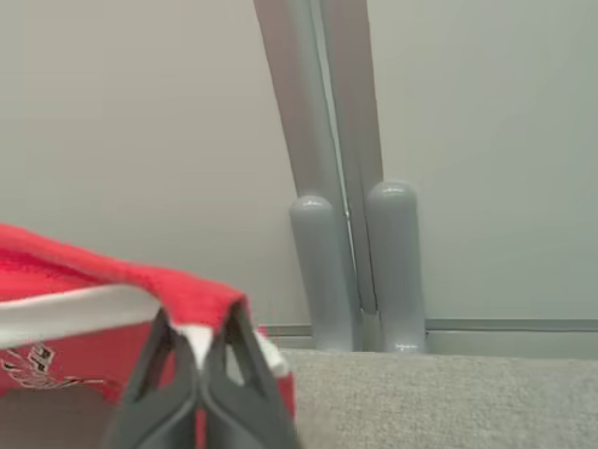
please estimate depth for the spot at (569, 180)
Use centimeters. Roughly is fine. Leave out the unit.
44
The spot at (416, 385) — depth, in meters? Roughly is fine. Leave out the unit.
0.20
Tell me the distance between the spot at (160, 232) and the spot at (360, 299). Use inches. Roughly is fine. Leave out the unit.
7
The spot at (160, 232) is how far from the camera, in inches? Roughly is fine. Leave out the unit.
21
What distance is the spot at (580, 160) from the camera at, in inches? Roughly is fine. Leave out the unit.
17
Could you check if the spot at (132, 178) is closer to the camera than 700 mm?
Yep.
